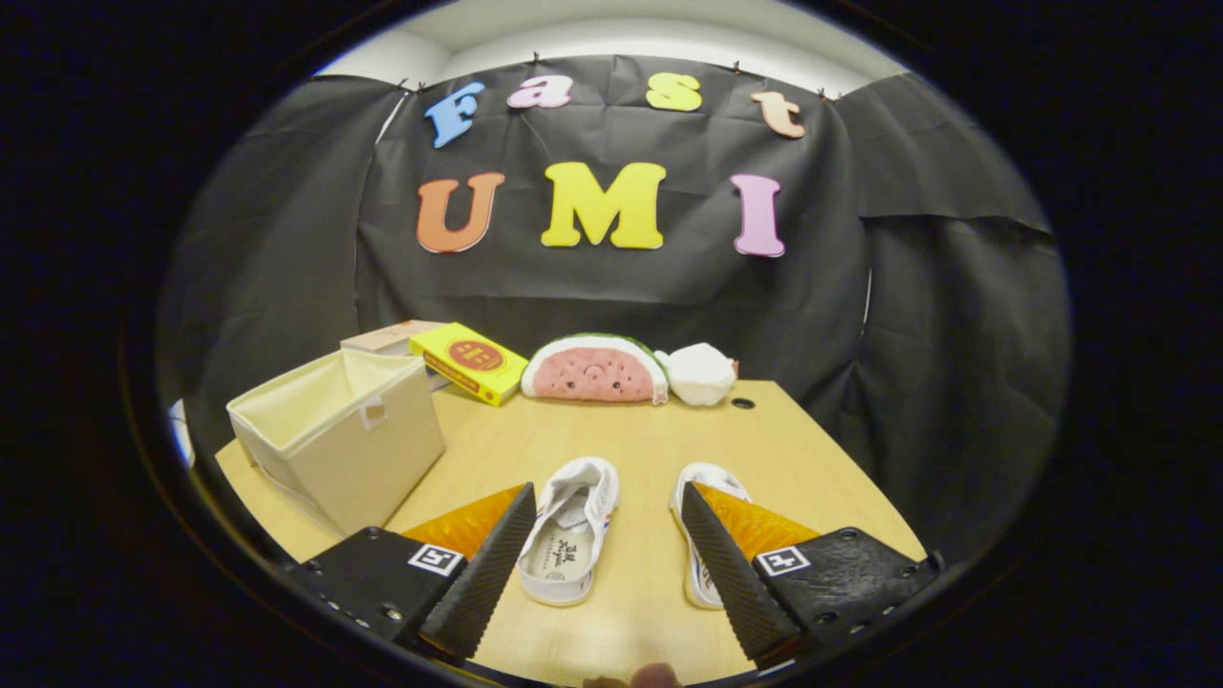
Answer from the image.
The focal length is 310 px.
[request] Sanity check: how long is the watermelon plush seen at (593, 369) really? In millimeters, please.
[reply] 273 millimeters
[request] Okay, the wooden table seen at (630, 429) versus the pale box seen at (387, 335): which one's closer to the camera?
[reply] the wooden table
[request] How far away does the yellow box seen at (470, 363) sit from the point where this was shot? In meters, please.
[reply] 0.605 meters
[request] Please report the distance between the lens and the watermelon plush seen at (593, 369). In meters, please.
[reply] 0.597 meters
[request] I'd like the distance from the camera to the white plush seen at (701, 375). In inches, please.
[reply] 23.4 inches
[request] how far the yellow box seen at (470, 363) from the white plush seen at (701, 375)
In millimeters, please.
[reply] 482 millimeters
